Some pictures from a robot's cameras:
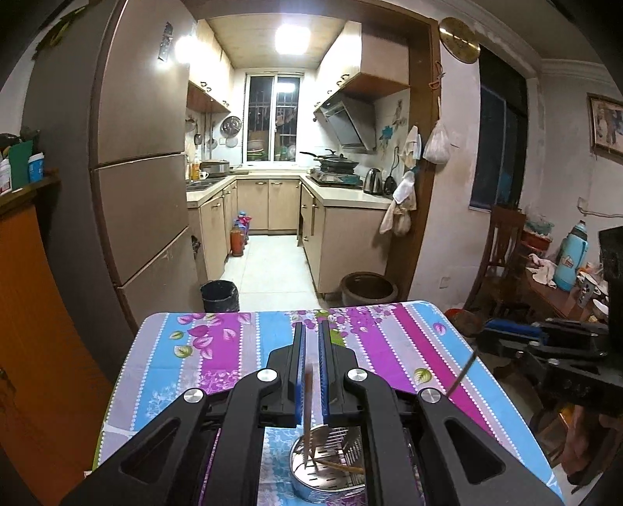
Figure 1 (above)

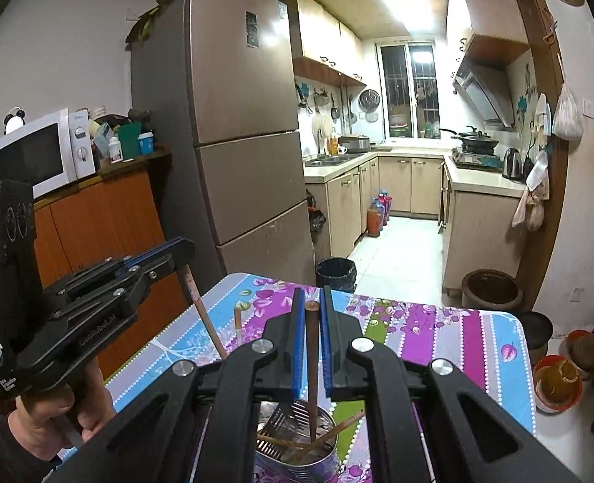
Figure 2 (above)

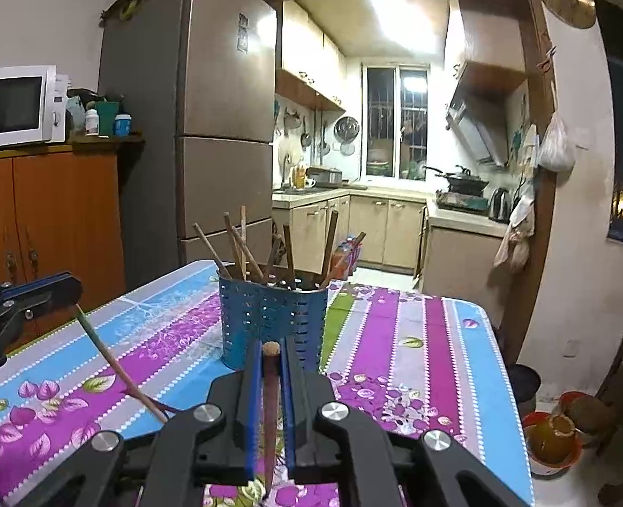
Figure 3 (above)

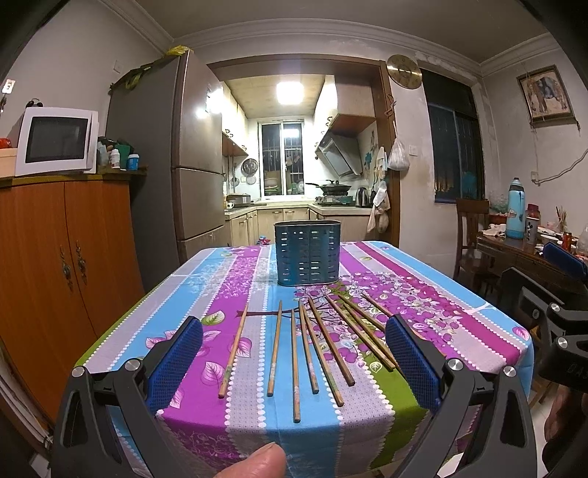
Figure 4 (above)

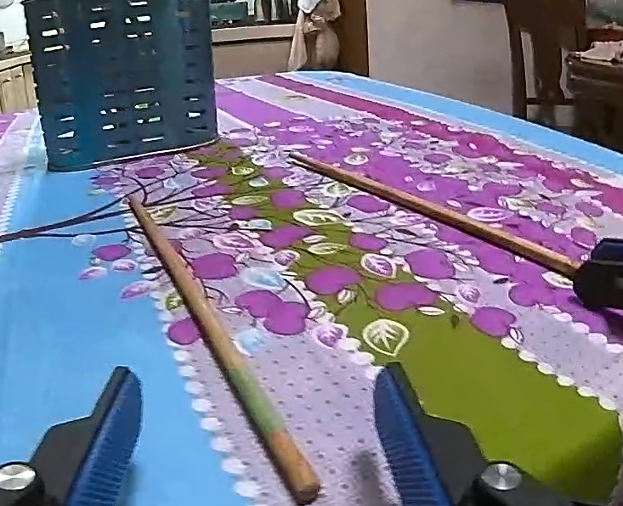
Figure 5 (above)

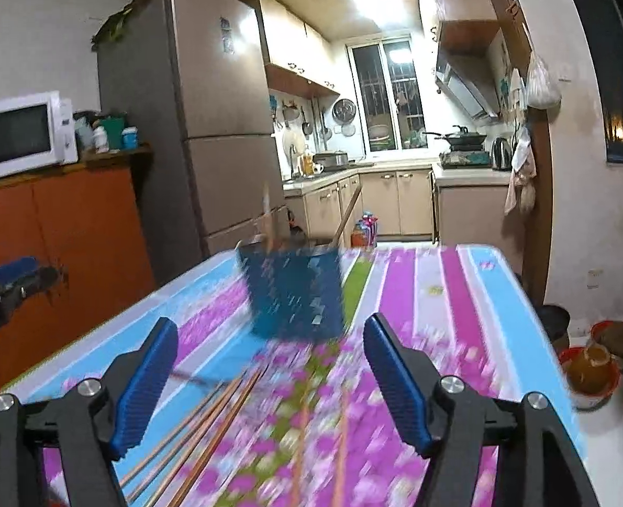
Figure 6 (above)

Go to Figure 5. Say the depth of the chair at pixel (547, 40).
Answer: approx. 1.84 m
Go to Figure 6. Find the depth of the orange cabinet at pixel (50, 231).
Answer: approx. 0.75 m
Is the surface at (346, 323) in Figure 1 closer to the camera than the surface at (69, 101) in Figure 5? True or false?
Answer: false
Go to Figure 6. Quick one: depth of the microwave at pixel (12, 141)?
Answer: approx. 0.59 m
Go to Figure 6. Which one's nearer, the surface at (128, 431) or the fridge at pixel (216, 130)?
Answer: the surface at (128, 431)
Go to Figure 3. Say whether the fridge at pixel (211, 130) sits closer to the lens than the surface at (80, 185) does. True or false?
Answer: false
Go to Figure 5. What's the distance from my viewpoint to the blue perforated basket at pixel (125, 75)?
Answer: approx. 0.36 m
